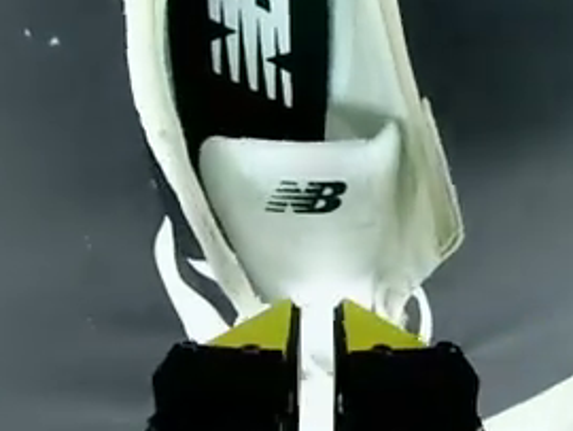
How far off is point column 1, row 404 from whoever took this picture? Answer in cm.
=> 25.1 centimetres.
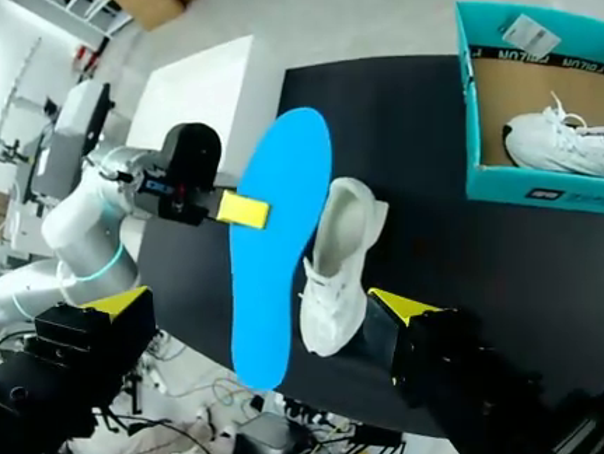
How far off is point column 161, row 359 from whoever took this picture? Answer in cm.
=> 169.1 centimetres.
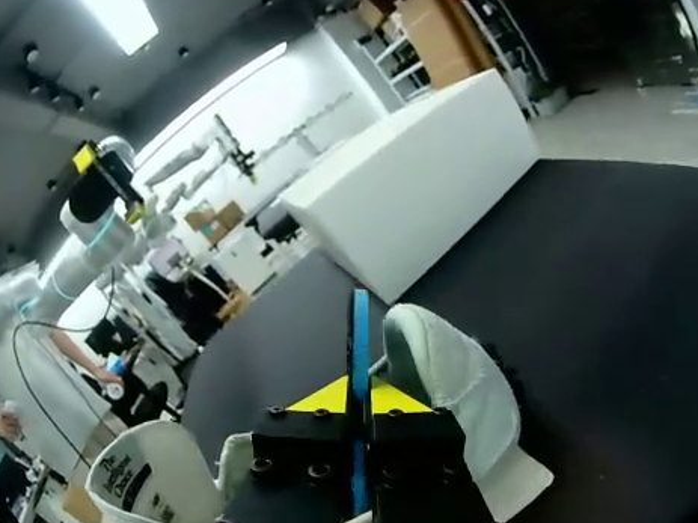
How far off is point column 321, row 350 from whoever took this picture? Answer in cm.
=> 36.5 centimetres.
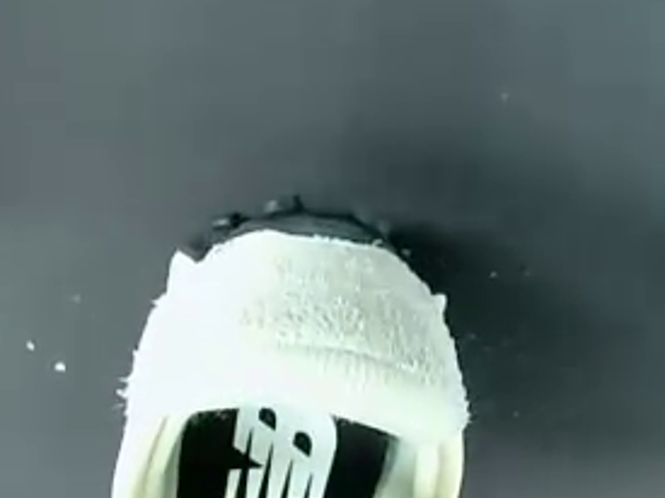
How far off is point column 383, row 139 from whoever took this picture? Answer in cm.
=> 17.6 centimetres.
